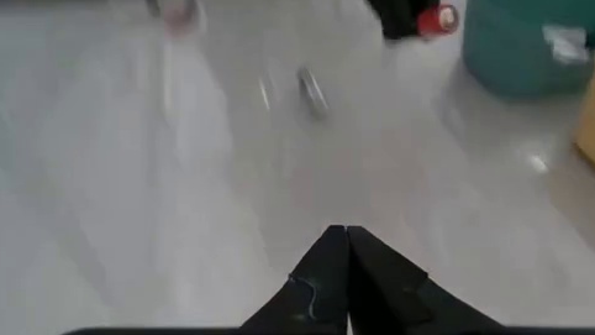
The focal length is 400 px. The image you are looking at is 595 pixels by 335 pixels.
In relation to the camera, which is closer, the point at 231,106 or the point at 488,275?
the point at 488,275

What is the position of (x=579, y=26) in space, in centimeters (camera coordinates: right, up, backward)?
(27.0, 13.4, -37.5)

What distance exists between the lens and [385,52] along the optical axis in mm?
386

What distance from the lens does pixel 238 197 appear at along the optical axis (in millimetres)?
260

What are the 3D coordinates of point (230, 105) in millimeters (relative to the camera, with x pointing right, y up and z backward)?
(-55, 51, -333)

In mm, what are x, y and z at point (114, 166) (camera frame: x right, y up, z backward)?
(-130, 1, -285)

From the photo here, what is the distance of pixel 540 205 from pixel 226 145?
0.214m

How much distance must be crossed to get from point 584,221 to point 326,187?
0.519 feet

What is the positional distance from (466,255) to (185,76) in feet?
0.914

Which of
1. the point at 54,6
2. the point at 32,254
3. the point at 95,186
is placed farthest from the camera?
the point at 54,6

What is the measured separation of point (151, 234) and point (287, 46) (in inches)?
9.41

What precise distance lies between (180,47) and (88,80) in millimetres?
93

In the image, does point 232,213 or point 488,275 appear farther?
point 232,213

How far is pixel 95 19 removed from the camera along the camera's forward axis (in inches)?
18.17

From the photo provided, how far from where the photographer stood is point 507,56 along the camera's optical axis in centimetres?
30.1

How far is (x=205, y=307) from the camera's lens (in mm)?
206

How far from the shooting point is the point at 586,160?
0.892 feet

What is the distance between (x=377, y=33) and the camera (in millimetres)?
414

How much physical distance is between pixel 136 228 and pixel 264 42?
24.0 cm

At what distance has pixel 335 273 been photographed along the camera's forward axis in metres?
0.075

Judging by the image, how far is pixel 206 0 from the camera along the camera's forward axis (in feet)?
1.611

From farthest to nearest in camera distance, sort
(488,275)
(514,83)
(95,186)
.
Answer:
1. (514,83)
2. (95,186)
3. (488,275)

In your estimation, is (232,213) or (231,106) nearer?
(232,213)
